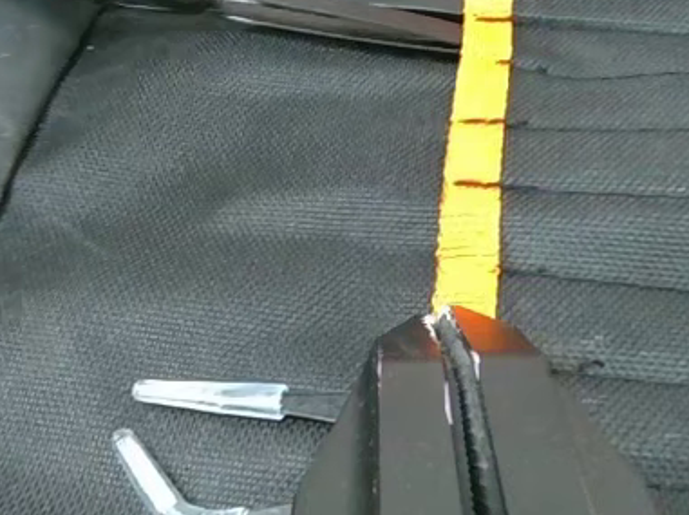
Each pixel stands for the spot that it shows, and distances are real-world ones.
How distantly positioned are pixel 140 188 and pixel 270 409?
51mm

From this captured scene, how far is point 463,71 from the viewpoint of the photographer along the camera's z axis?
0.428 feet

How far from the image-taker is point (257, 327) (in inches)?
4.20

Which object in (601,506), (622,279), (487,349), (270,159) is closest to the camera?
(601,506)

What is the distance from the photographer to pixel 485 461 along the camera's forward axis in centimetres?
6.5

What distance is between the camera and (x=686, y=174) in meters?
0.11

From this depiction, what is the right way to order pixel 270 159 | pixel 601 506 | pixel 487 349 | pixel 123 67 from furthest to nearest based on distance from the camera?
pixel 123 67, pixel 270 159, pixel 487 349, pixel 601 506

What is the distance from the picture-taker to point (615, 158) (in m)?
0.12

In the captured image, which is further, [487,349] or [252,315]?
[252,315]

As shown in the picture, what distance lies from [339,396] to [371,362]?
0.78 inches

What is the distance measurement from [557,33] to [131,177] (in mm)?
84

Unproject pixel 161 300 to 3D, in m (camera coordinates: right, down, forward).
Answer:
(-0.028, 0.007, 0.112)

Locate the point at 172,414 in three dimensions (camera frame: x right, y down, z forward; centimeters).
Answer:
(-2.4, 2.2, 10.1)

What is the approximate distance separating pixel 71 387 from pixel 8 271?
0.03 m

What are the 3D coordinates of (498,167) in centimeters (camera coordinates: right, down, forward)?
(2.5, -1.5, 11.7)

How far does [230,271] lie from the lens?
0.11m

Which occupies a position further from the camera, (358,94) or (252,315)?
(358,94)

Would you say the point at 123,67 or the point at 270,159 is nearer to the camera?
the point at 270,159

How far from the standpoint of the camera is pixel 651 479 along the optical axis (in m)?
0.09

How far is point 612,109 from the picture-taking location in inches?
4.84

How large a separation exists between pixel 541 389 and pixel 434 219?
4.5 cm

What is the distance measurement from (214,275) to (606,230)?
0.06 metres

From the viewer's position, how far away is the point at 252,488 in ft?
0.31
